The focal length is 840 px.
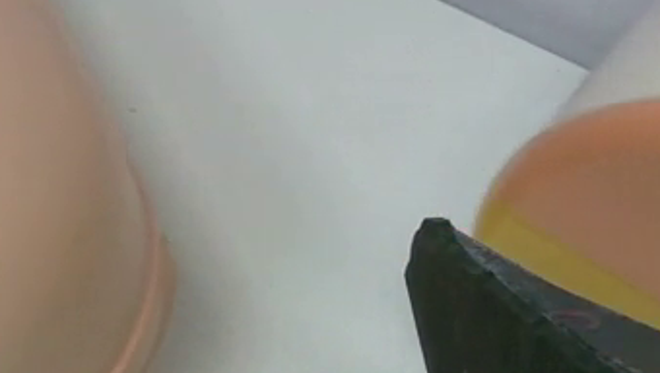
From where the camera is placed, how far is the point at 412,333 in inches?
15.75

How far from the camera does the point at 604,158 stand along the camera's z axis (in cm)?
19.2

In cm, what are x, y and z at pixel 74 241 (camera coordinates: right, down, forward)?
(-7.4, 1.6, 23.1)

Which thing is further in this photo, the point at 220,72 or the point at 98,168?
the point at 220,72

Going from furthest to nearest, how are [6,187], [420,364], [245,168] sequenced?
[245,168]
[420,364]
[6,187]

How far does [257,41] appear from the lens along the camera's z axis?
0.51 m

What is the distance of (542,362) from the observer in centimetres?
9.7

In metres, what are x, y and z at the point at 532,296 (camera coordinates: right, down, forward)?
(0.025, 0.014, 0.113)

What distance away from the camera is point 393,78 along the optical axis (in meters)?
0.49

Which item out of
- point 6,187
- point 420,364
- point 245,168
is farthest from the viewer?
point 245,168

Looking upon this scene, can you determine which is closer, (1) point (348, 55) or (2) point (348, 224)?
(2) point (348, 224)

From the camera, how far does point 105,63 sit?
0.50 meters

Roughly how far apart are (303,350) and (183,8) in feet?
0.80

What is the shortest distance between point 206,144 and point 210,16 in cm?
10.1

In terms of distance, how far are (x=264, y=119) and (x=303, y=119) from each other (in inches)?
0.87

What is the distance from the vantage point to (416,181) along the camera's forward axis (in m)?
0.45

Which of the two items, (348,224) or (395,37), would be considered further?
(395,37)

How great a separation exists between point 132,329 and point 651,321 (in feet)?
0.49

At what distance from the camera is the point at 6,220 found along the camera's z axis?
21.6cm

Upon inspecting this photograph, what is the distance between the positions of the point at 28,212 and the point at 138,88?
0.921 feet

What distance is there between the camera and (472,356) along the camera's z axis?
0.12 meters

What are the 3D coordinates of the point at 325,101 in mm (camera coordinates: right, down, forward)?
(-5, -49, 480)

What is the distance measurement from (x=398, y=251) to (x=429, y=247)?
28.5cm
